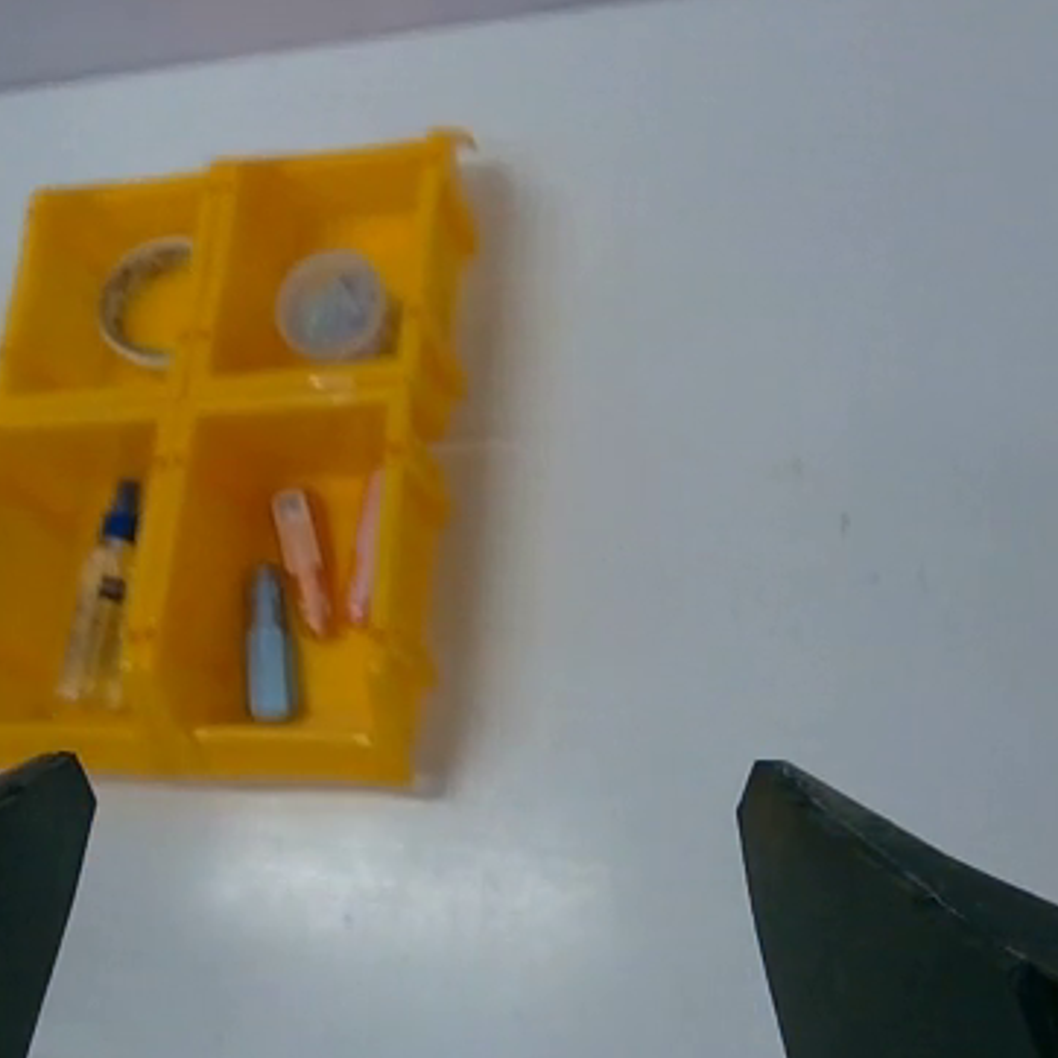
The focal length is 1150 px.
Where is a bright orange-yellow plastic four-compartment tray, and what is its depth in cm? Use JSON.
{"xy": [241, 419], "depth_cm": 55.4}
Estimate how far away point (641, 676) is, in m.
0.53
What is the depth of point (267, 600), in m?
0.58
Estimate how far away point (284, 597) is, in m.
0.59
